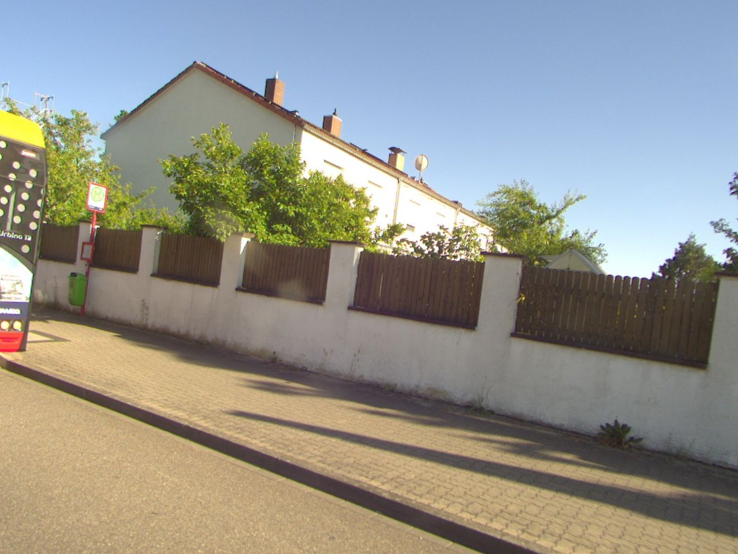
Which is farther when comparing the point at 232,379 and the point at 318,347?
the point at 318,347

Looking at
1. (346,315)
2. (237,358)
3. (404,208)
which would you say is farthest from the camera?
(404,208)

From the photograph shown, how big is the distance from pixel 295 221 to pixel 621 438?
7469 mm

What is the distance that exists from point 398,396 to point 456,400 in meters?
0.84

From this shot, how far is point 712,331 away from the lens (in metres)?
6.08

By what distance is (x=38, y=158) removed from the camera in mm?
6182

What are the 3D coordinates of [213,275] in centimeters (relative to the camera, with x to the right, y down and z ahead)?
(-308, -3, 1052)

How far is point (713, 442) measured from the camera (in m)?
5.89

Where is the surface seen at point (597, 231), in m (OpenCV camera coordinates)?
(6.90, -1.31, 16.57)

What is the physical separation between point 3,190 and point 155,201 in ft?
44.2

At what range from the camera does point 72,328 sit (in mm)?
10516

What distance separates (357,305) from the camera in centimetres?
861

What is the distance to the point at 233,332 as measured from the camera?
997 cm

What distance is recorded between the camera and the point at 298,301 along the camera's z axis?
29.9ft

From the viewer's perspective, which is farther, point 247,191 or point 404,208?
point 404,208

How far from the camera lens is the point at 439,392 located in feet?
25.1

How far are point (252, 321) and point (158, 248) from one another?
10.6ft

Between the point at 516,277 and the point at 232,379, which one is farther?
the point at 232,379

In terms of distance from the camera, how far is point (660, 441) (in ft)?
20.2

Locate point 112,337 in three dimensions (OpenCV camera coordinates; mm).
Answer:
(-4900, 1099, 10075)

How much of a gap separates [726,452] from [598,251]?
1077 centimetres

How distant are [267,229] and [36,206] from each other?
16.9 ft

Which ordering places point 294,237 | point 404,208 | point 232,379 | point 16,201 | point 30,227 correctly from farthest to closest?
point 404,208 > point 294,237 > point 232,379 > point 16,201 > point 30,227
